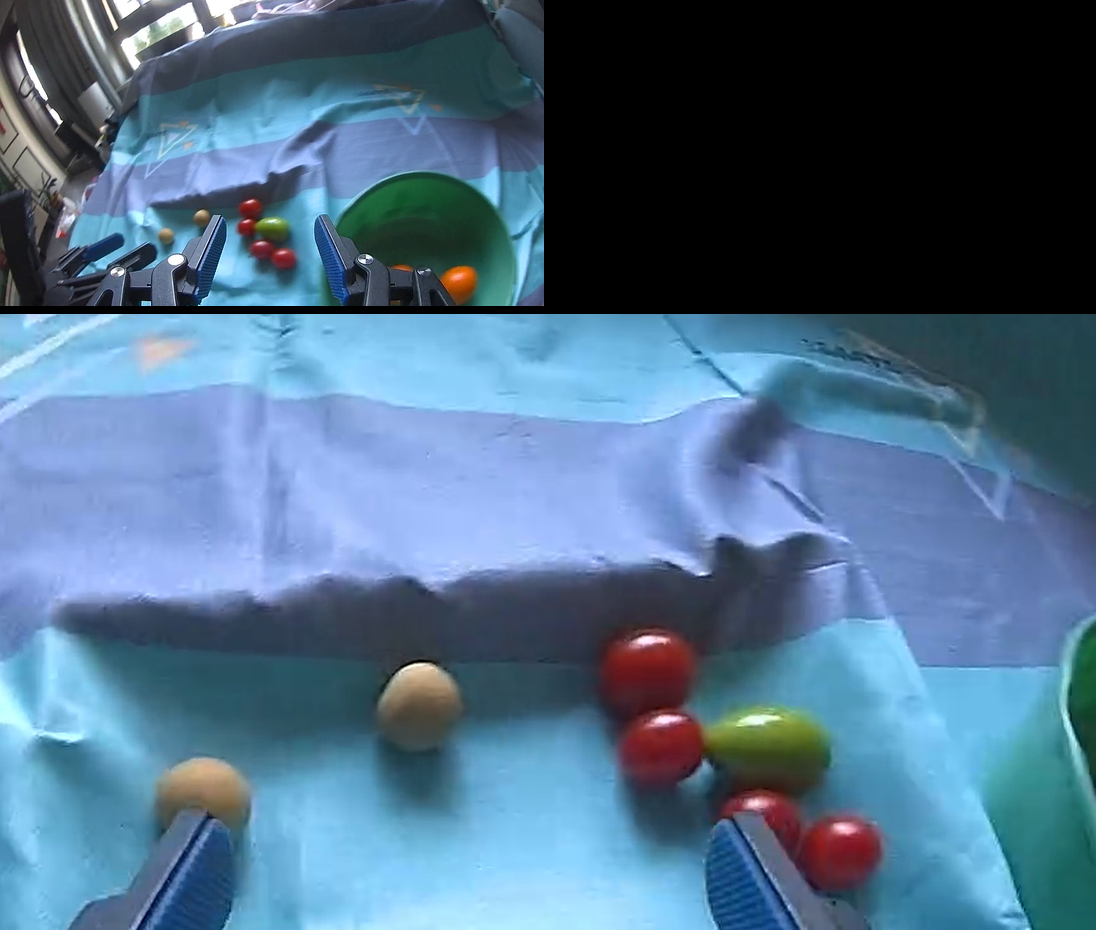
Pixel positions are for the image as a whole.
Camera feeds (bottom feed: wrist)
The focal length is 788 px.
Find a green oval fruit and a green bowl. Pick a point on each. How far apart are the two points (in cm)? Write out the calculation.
Green oval fruit: at (769, 749), depth ≈ 23.9 cm
Green bowl: at (1056, 810), depth ≈ 19.4 cm
Gap in the image plane ≈ 9.0 cm
Depth gap = 23.9 − 19.4 = 4.5 cm
Straight-line distance = √(gap in the image plane² + depth gap²) = √(9.0² + 4.5²) = 10.1 cm
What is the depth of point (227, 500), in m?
0.281
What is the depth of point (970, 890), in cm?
20.8
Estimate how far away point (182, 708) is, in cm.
22.4
